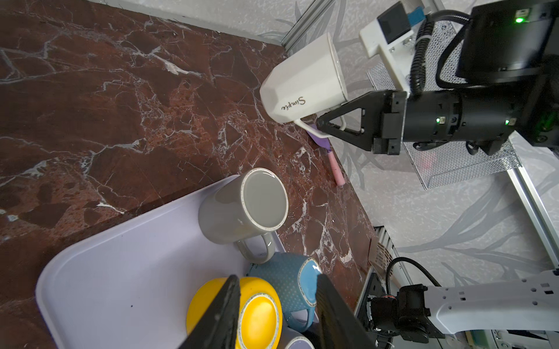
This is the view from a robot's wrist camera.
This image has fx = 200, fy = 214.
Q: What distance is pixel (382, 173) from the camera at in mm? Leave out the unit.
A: 688
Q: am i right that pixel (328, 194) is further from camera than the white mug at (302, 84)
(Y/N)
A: Y.
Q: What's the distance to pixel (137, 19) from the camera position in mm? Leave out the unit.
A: 334
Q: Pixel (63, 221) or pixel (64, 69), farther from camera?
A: pixel (64, 69)
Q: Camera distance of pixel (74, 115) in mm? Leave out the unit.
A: 237
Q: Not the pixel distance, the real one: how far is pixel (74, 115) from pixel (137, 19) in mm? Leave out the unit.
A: 205
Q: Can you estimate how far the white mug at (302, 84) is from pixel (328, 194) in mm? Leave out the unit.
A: 371
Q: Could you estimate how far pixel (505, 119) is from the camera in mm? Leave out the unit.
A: 200
